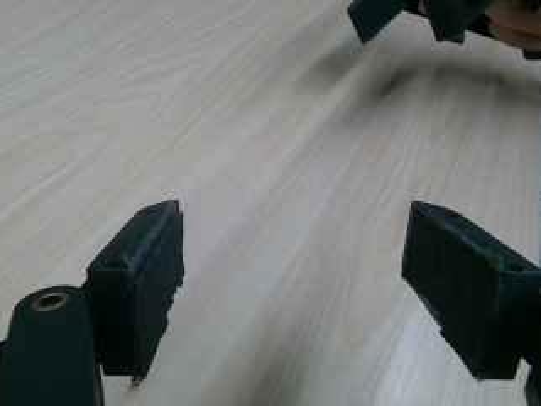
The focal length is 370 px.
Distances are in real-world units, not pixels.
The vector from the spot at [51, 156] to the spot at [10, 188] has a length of 1in.
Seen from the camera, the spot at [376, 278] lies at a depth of 6in.
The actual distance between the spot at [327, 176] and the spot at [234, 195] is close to 2in.
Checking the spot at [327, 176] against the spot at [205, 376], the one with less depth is the spot at [205, 376].
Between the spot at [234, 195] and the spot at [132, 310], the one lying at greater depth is the spot at [234, 195].
